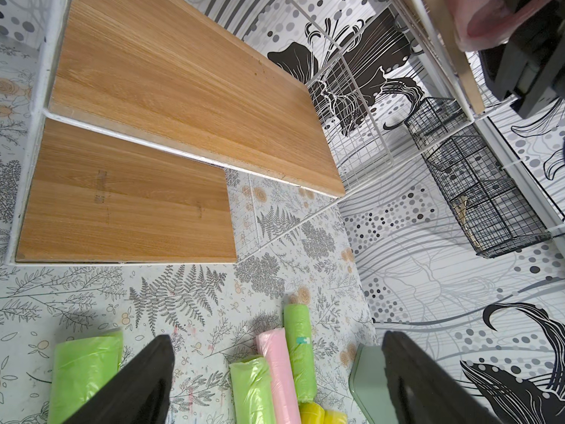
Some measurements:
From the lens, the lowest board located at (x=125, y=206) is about 375 mm away.
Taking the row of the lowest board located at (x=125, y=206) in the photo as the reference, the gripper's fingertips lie below it.
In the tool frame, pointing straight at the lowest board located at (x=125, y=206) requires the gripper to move down.
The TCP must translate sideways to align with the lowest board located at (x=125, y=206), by 221 mm to the left.
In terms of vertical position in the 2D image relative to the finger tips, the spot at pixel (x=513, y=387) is further down.
